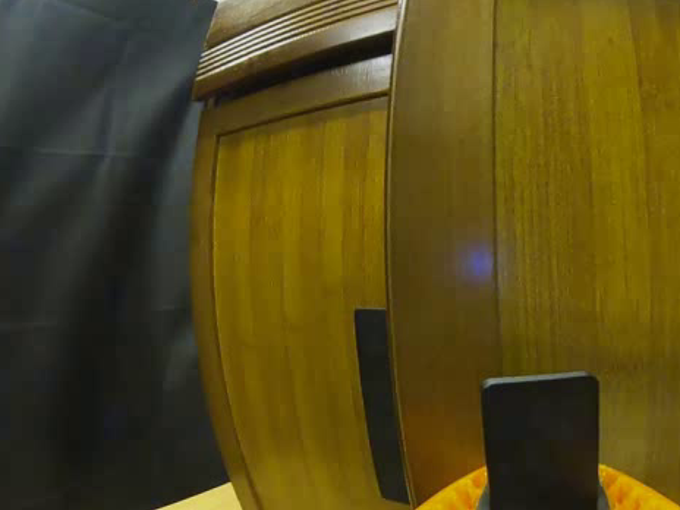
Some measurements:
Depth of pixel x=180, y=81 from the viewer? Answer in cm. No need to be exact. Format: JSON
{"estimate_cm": 124}

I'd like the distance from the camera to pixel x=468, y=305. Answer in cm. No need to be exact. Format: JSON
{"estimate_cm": 16}

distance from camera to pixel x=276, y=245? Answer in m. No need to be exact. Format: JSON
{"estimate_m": 0.36}

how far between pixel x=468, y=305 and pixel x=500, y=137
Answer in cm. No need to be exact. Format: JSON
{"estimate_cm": 7}

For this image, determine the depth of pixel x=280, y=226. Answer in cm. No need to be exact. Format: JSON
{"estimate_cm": 36}

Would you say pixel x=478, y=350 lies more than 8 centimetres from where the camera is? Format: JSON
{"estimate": true}

